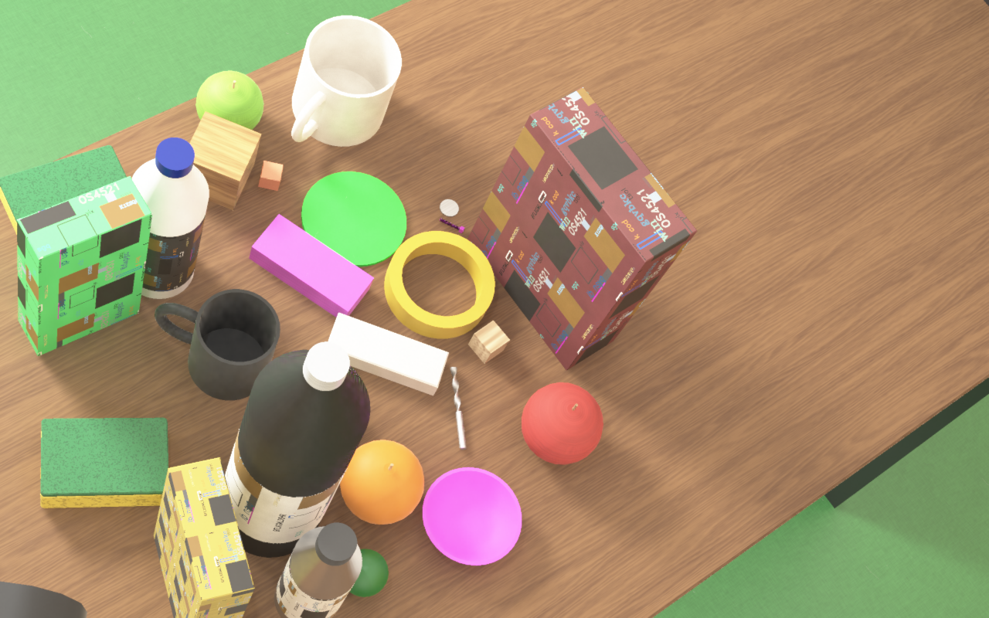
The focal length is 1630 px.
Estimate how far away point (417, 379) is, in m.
1.447
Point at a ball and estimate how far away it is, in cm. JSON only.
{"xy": [371, 574], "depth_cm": 134.1}
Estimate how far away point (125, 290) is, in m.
1.370
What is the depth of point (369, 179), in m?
1.543
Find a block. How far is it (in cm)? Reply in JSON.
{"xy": [310, 267], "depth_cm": 146.6}
